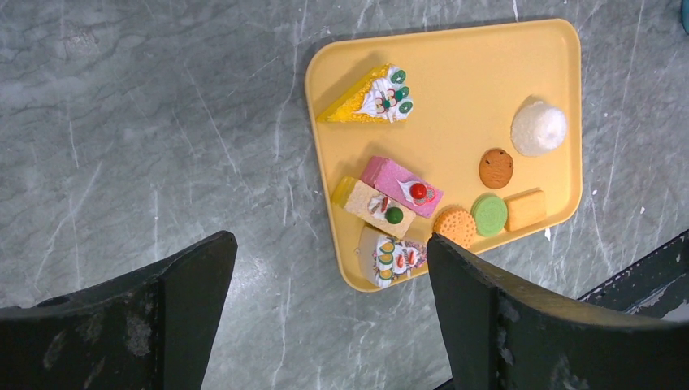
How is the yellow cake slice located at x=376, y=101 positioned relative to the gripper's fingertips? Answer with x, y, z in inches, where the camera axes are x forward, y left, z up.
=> 4.7, -1.2, 3.6
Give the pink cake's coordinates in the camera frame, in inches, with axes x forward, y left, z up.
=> 11.4, -1.4, 0.7
